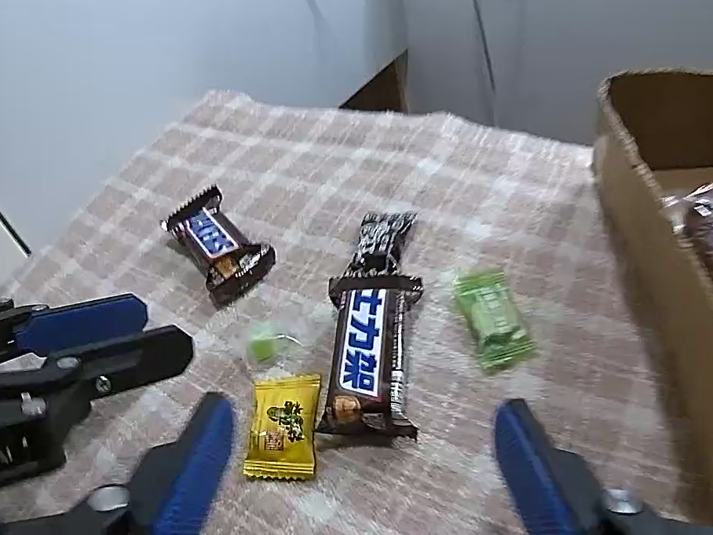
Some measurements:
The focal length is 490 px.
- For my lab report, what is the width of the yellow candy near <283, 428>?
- 2.5 cm
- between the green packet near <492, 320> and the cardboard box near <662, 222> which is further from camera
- The green packet
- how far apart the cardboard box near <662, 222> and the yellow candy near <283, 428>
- 15.8 cm
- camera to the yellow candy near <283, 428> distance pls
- 17.8 cm
